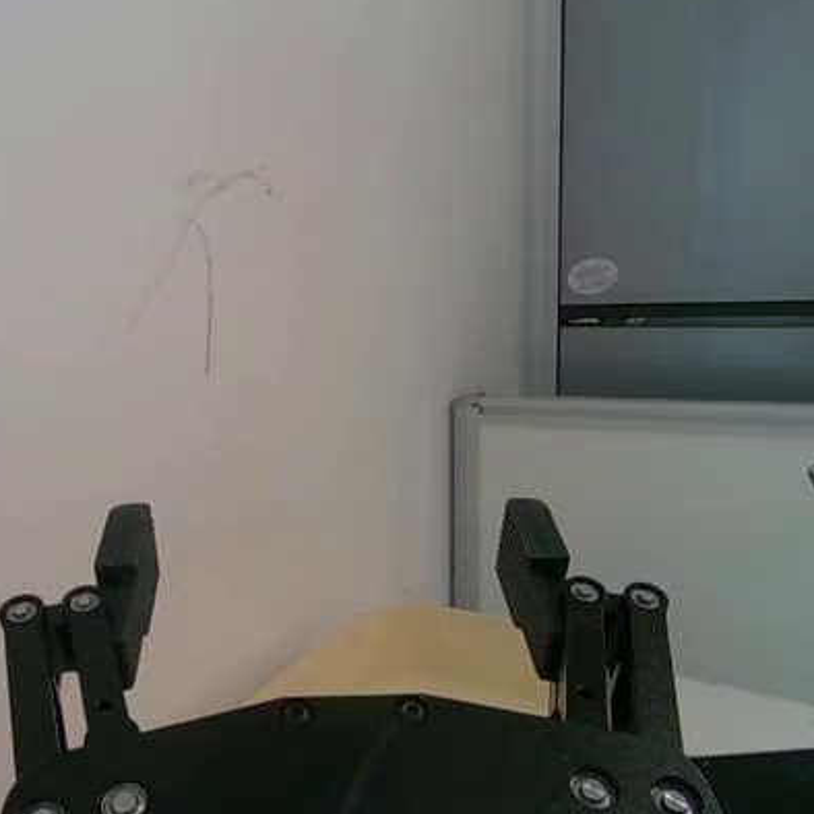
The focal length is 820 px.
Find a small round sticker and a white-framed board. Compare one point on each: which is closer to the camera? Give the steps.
Small round sticker: at (593, 273), depth ~ 108.7 cm
White-framed board: at (693, 534), depth ~ 84.8 cm
Comparison: 84.8 < 108.7
Closer: white-framed board
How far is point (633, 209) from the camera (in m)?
1.049
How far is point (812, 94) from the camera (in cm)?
92.8
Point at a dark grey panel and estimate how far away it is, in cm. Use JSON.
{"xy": [775, 141], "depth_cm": 95.3}
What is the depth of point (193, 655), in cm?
60.3
